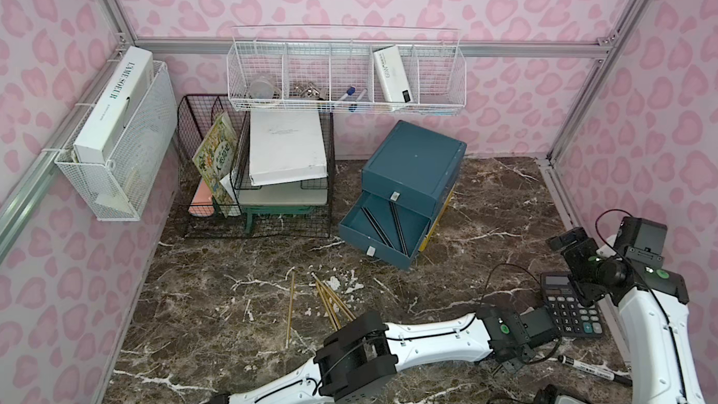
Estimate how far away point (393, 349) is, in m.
0.55
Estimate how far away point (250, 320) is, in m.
0.90
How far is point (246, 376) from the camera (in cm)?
82.3
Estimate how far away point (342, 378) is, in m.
0.56
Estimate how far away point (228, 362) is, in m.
0.84
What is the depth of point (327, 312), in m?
0.91
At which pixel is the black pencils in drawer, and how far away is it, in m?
(381, 234), 0.951 m
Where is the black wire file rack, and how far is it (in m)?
(242, 173), 0.949 m
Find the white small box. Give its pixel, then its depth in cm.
(389, 60), 92.6 cm
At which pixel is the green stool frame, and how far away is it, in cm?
(249, 211), 97.7 cm
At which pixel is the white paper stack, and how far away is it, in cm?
(284, 148), 90.4 cm
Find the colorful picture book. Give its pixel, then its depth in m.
(214, 159), 1.000 m
